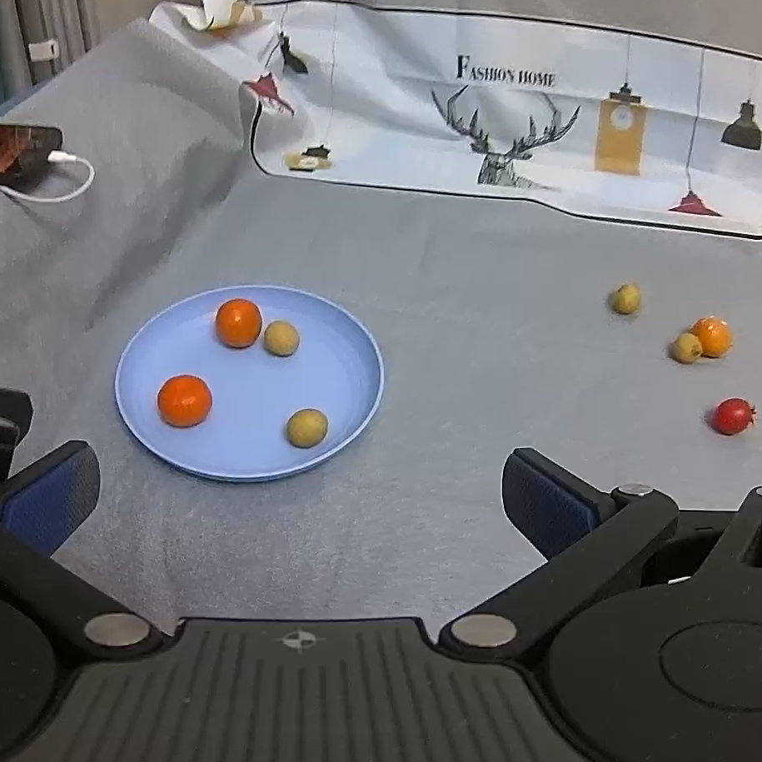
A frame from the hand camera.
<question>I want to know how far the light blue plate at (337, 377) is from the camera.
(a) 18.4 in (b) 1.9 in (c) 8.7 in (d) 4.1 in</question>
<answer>(a)</answer>
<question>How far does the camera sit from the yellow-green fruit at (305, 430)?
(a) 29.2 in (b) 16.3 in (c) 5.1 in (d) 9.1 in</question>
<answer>(b)</answer>
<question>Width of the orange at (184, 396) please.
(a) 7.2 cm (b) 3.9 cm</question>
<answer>(b)</answer>
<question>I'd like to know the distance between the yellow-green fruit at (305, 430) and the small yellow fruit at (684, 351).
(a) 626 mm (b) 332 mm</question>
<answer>(b)</answer>
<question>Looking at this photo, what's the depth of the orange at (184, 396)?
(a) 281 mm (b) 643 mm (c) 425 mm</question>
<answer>(c)</answer>
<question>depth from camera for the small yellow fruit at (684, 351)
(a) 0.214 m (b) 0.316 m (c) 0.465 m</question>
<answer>(c)</answer>
